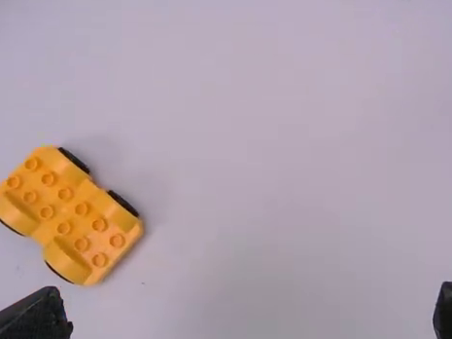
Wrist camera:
Is the paler yellow block positioned less than 10 cm from the arm's fingertips? no
